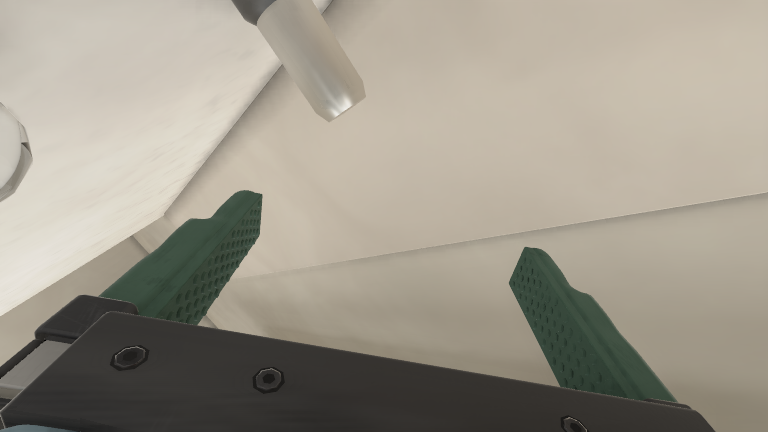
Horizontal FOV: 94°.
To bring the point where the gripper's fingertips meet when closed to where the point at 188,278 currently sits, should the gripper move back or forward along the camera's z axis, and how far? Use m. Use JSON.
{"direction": "back", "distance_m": 0.061}

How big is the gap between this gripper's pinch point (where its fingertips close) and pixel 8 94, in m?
0.225

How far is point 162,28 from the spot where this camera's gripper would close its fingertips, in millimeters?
209

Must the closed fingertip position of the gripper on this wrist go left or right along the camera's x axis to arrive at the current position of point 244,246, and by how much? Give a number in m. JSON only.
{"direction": "left", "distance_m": 0.055}

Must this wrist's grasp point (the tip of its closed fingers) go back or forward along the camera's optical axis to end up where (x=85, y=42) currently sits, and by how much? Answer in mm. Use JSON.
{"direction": "forward", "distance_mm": 43}

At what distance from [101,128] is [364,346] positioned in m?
0.778

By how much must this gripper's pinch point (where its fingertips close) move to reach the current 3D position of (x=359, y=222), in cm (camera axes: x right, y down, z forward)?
(-4.4, 0.0, 43.6)

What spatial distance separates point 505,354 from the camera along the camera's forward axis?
0.587 meters

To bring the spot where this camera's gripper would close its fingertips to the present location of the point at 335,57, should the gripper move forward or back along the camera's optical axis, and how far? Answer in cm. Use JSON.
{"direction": "forward", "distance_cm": 7.9}

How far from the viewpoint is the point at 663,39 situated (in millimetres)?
243

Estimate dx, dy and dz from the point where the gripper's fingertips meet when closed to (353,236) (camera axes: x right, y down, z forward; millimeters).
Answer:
(-57, 25, 473)

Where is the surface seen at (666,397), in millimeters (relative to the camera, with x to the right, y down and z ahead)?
(69, 45, 88)

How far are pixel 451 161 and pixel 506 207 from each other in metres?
0.080

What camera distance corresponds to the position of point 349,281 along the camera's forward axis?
2.499 ft

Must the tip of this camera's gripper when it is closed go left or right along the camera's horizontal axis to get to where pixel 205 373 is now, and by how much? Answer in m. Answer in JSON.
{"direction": "left", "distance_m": 0.030}

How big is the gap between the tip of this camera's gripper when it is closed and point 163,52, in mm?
231

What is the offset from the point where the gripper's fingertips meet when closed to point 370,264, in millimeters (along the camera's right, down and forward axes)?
(-29, 80, 516)

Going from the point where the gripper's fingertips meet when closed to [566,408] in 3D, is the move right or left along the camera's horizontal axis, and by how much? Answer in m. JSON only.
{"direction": "right", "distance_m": 0.028}

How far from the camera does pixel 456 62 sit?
0.336 m

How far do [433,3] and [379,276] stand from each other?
0.472 metres
